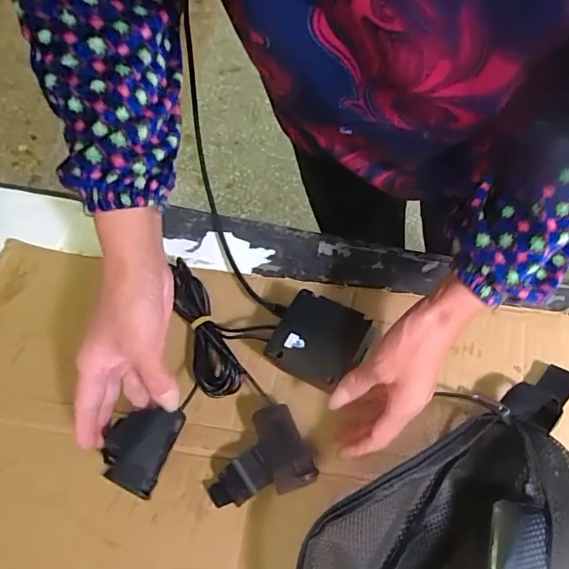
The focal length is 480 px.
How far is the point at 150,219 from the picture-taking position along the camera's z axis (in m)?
0.394

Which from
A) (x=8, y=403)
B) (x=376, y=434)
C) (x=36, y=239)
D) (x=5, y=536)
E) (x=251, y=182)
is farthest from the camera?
(x=251, y=182)

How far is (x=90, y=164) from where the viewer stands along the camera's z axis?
0.363m

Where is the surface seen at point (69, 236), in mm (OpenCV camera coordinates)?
(-231, -48, 599)

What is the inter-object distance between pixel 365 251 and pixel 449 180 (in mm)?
119

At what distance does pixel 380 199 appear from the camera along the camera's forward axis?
81.3cm

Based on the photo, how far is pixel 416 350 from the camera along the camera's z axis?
0.340 meters

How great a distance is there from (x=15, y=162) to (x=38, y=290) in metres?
1.431

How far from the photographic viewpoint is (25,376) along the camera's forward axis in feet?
1.761

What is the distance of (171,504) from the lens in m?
0.447

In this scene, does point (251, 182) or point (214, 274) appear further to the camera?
point (251, 182)

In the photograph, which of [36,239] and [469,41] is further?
[36,239]

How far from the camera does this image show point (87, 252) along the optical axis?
0.593 metres

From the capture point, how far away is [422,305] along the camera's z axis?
0.342 m

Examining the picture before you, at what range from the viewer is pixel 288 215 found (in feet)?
4.937

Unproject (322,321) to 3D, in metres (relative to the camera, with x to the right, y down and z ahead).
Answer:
(0.037, 0.034, 0.430)

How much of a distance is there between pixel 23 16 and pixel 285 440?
0.342m

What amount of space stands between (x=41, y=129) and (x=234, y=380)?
1688mm

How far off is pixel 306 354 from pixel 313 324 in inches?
1.11

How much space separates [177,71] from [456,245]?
0.250 metres

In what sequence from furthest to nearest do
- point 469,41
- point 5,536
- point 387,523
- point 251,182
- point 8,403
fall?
1. point 251,182
2. point 8,403
3. point 5,536
4. point 387,523
5. point 469,41

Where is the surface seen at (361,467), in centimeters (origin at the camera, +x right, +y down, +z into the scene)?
(7.2, 16.9, 42.2)

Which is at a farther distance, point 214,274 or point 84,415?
point 214,274
